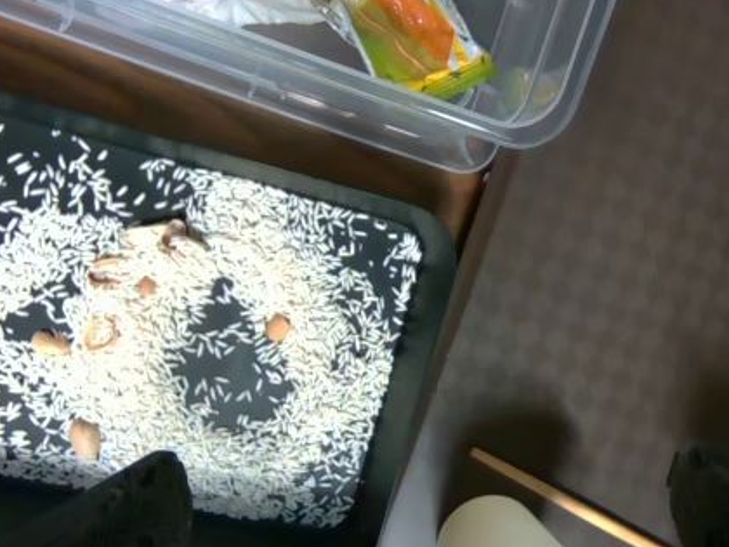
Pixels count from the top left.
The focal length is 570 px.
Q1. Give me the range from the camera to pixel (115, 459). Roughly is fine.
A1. around 29cm

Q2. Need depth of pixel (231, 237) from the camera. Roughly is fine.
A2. around 28cm

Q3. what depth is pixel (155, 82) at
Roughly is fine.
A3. around 27cm

